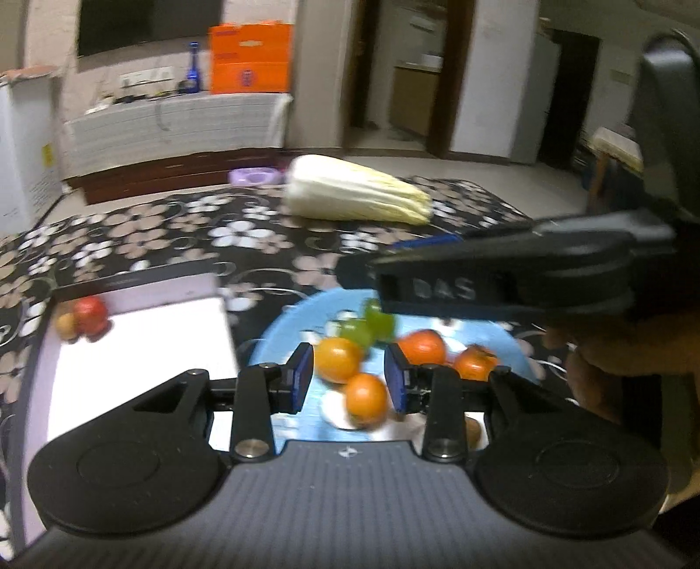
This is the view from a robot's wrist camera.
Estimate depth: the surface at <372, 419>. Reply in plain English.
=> It's 0.19 m away.
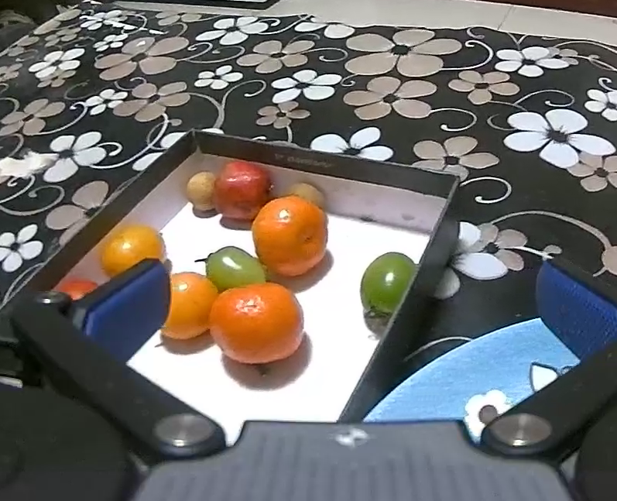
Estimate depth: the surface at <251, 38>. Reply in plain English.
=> It's 0.54 m away.
